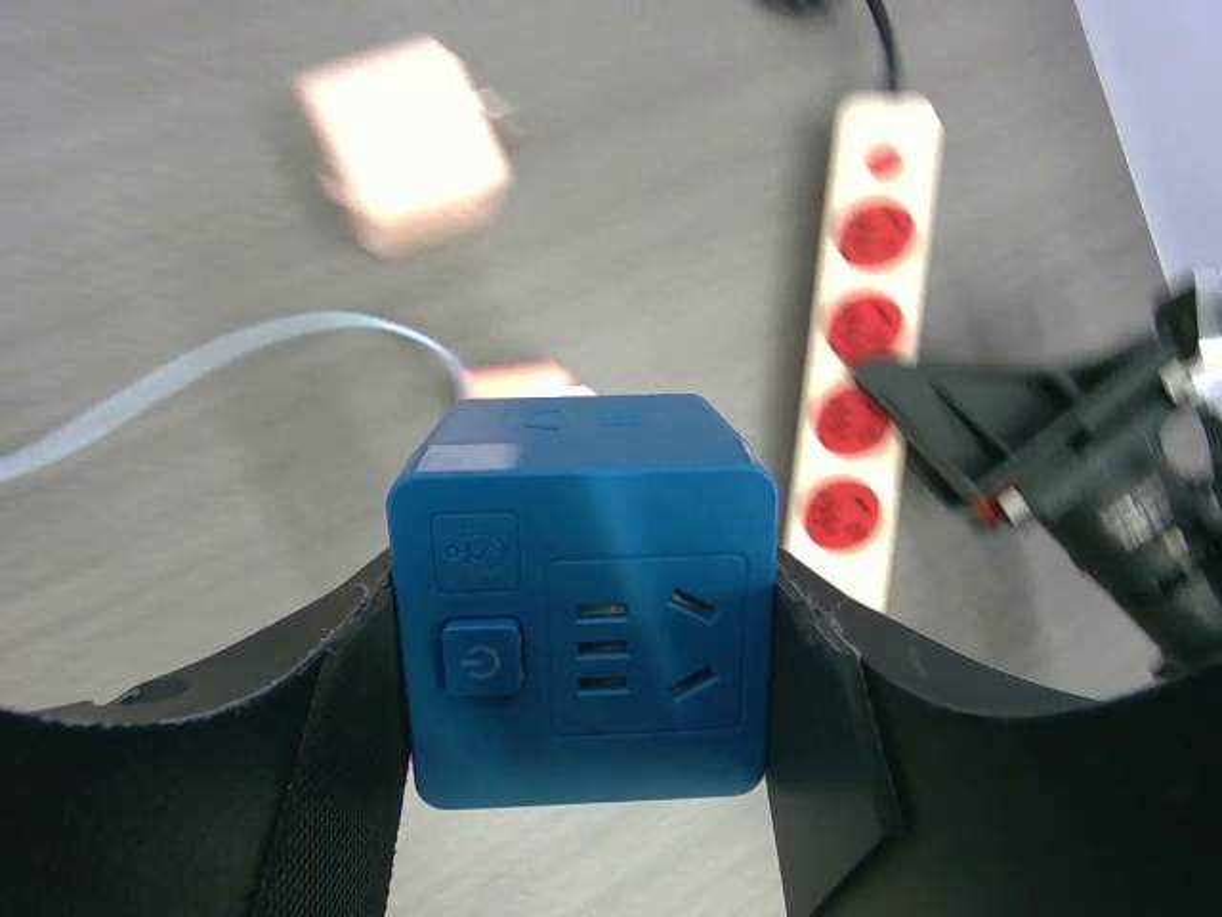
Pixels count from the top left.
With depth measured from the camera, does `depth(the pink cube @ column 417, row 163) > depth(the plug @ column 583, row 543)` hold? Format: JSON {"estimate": "yes"}
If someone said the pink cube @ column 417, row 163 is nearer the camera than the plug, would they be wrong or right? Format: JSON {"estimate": "wrong"}
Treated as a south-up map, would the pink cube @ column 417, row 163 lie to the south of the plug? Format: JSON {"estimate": "yes"}
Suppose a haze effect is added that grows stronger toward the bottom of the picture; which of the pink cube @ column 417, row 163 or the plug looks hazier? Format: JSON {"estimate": "the plug"}
